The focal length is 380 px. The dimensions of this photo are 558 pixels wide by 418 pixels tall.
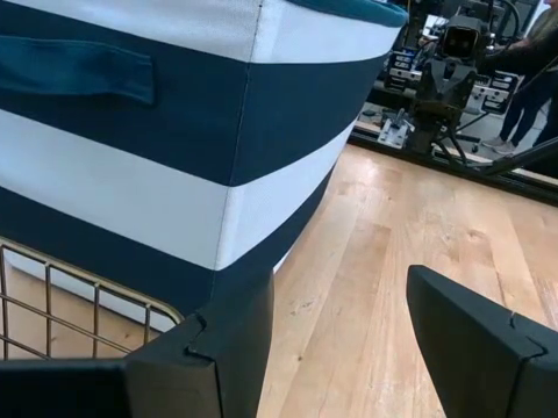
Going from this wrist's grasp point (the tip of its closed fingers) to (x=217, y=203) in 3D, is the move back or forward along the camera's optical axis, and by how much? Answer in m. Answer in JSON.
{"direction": "forward", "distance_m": 0.110}

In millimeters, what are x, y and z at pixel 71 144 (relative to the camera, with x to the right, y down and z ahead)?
(-122, -38, 230)

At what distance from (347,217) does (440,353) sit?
43.1 centimetres

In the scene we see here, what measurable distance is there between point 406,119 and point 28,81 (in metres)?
0.746

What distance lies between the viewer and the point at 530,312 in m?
0.398

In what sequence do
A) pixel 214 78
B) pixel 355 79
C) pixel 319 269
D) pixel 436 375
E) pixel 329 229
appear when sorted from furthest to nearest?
pixel 329 229 → pixel 319 269 → pixel 355 79 → pixel 214 78 → pixel 436 375

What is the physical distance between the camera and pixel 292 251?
426mm

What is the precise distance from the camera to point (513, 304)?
406mm

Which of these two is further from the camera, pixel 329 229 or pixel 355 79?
pixel 329 229

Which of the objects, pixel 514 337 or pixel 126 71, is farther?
pixel 126 71

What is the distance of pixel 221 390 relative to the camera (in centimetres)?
6.2

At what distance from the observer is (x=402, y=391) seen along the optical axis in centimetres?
29.1

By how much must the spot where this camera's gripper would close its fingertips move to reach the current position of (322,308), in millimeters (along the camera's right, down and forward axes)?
(25, 74, 247)

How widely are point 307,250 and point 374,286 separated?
0.086 m

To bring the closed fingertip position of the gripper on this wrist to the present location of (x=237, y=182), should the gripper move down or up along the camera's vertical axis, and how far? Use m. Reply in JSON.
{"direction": "up", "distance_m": 0.035}

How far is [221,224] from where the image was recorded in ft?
0.745

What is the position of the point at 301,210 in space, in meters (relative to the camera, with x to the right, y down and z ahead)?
(0.022, 0.002, 0.361)

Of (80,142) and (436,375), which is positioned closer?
(436,375)

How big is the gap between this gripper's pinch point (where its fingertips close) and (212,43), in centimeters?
12.0

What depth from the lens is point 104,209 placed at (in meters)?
0.251

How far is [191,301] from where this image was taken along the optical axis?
26.9cm

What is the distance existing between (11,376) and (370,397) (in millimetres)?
293

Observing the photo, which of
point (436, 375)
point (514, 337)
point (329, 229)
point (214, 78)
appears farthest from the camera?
point (329, 229)

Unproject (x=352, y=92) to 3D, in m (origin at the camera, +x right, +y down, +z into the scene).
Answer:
(0.060, -0.094, 0.302)

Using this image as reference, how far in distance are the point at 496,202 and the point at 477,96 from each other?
0.211 metres

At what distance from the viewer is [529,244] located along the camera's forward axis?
531mm

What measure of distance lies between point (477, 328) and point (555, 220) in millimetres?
712
